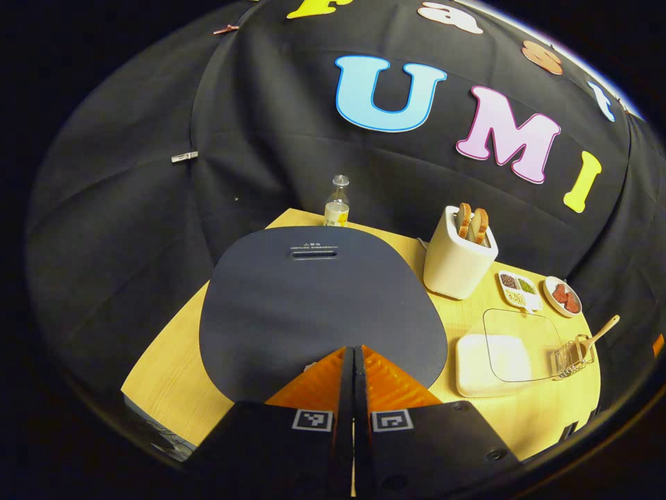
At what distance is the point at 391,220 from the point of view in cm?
67.3

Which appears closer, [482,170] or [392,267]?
[392,267]

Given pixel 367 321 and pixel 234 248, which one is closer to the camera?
pixel 367 321

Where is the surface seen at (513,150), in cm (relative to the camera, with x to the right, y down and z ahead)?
(52.7, -34.9, 43.3)

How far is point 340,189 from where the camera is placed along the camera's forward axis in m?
0.520

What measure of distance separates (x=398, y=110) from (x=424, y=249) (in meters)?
0.465

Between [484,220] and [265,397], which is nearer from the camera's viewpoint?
[265,397]

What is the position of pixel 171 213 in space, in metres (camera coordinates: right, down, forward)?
(-0.575, -0.149, 0.626)

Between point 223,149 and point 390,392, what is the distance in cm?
82.5

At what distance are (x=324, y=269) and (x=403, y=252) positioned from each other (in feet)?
1.385

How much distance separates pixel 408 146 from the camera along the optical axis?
1.769 ft

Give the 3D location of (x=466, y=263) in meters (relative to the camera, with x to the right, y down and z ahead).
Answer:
(0.265, 0.030, 0.385)

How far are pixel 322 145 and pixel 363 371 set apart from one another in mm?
648

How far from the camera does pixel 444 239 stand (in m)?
0.418

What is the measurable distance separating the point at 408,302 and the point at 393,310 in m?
0.019

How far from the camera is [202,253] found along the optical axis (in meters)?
0.813

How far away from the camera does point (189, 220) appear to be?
71.1cm

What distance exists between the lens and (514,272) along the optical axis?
1.811ft

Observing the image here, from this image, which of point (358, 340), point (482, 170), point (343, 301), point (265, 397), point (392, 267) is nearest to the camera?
point (265, 397)

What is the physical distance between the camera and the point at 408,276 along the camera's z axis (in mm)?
205

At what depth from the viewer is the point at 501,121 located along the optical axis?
0.393m

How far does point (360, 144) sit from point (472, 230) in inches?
15.89

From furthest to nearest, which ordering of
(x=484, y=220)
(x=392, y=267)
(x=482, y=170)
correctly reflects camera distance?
1. (x=482, y=170)
2. (x=484, y=220)
3. (x=392, y=267)
